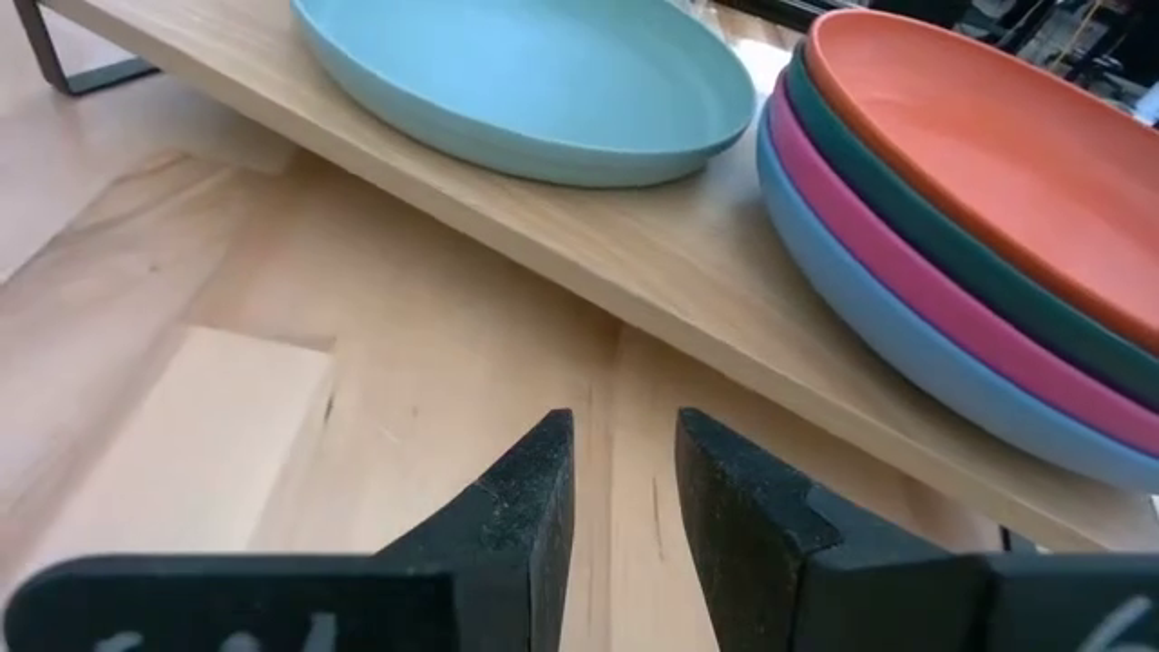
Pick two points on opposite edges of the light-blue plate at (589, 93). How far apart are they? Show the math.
Actual size ≈ 15.5 cm
Edges: (348, 93), (754, 93)
Size in pixels = 754 - 348 = 406 px
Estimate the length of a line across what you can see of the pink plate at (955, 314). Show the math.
Actual size ≈ 11.9 cm
Edges: (772, 126), (1123, 442)
Size in pixels = √((1123 - 772)² + (442 - 126)²) = 472 px
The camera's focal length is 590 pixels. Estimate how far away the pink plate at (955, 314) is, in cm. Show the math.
Distance = focal length · actual size / size in pixels = 590 · 11.9 / 472 = 14.9 cm
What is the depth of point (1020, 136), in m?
0.24
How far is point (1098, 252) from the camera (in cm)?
21.3
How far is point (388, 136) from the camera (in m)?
0.19
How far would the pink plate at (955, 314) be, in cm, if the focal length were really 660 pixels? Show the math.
Distance = focal length · actual size / size in pixels = 660 · 11.9 / 472 = 16.6 cm
